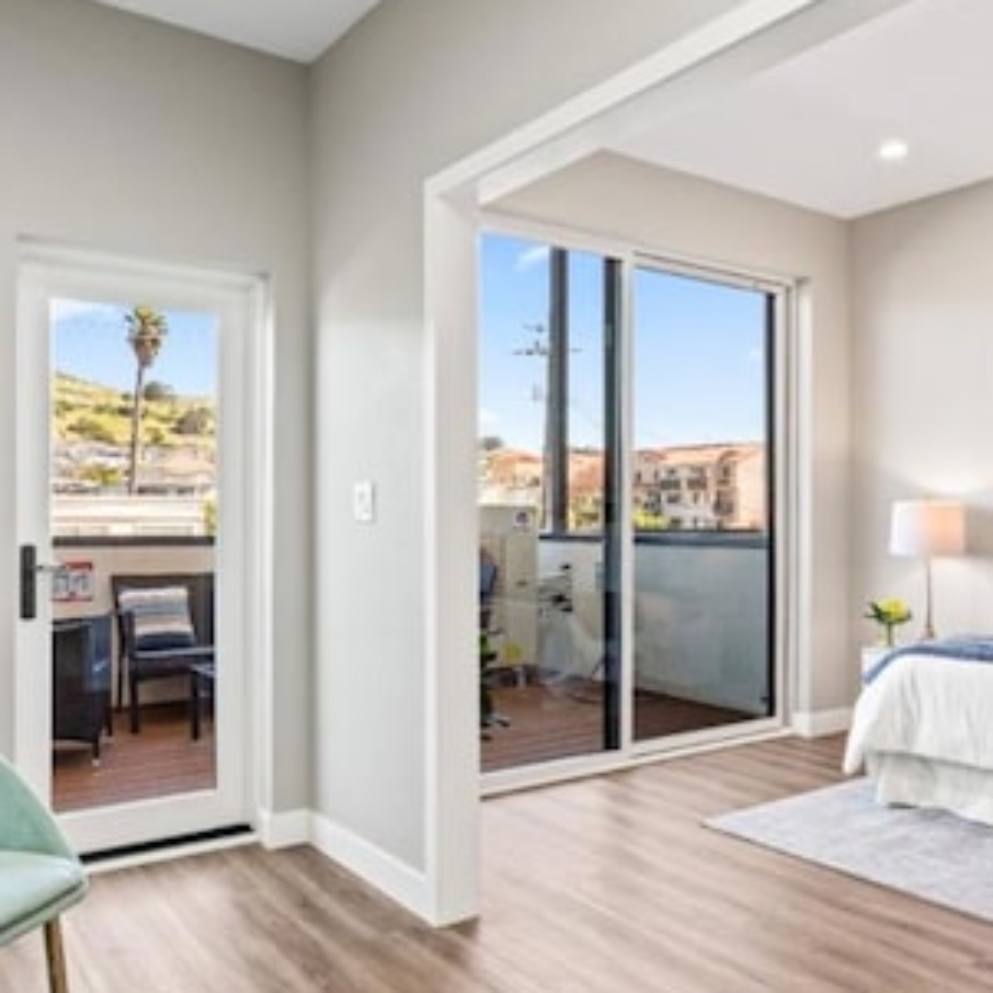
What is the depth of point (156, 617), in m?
3.600
